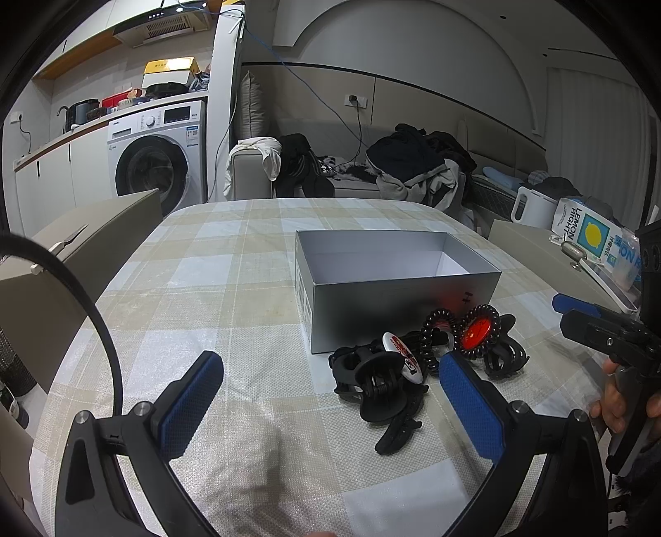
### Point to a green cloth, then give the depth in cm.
No green cloth in view.

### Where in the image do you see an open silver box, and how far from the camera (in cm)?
(397, 295), 18.4 cm

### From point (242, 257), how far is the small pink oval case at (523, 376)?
Can't see any small pink oval case.

